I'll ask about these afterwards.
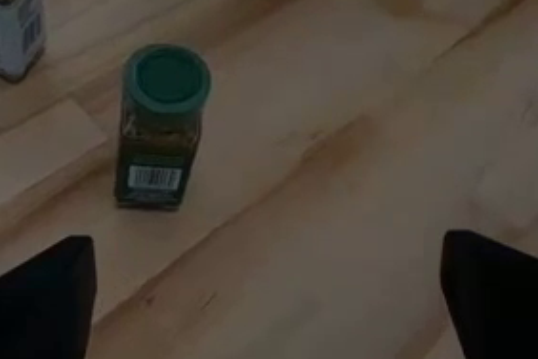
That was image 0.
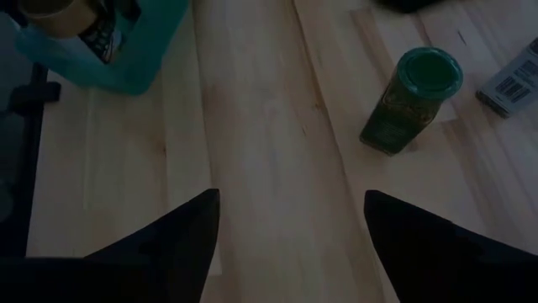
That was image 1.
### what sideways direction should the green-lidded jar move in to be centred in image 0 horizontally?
right

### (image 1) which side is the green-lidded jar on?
right

